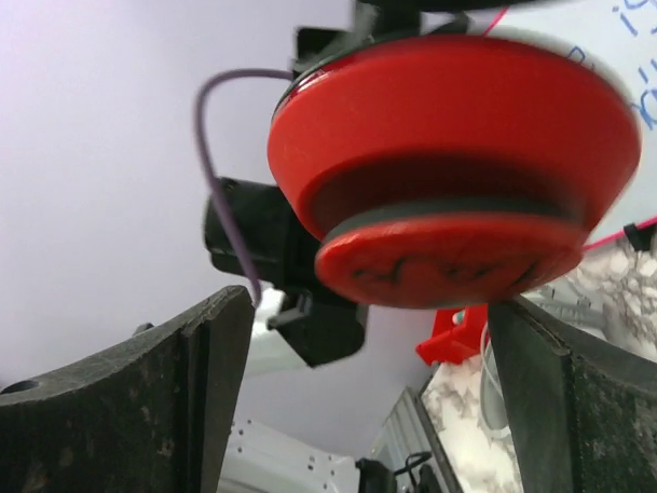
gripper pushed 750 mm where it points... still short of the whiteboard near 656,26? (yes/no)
no

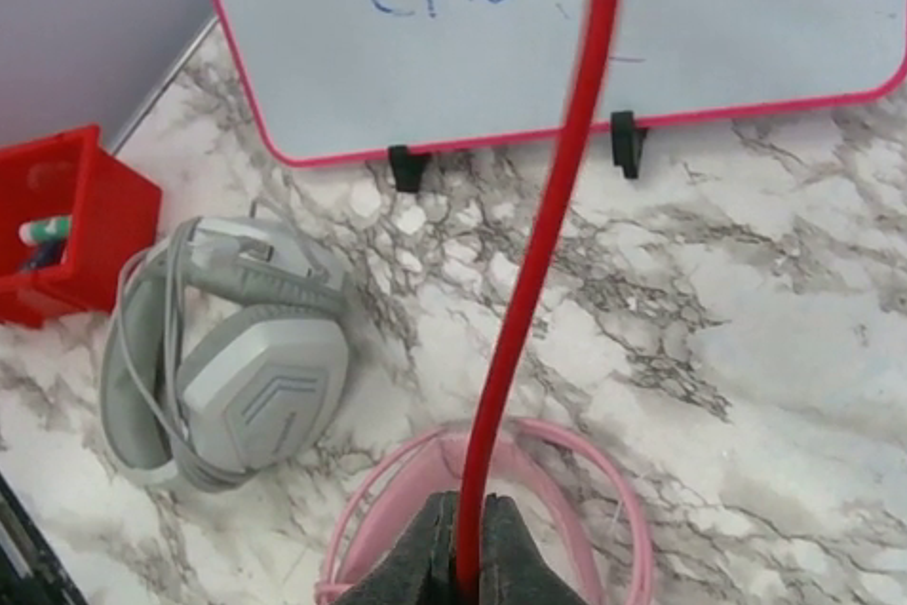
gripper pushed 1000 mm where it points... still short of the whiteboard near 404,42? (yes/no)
no

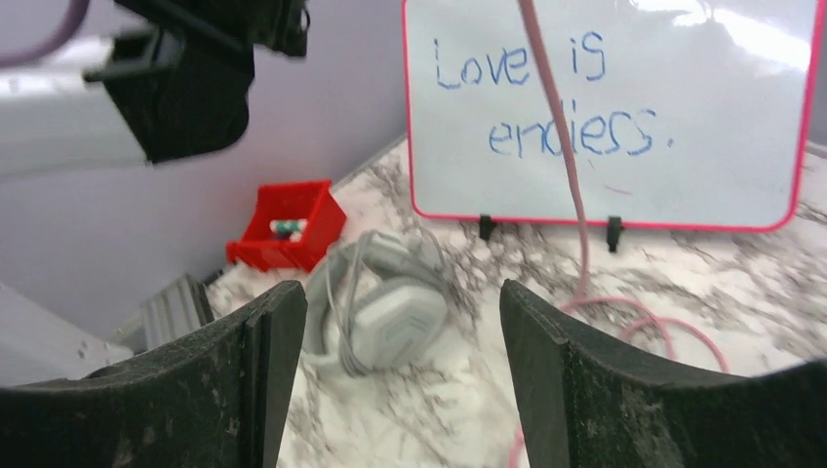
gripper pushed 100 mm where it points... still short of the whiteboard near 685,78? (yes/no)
yes

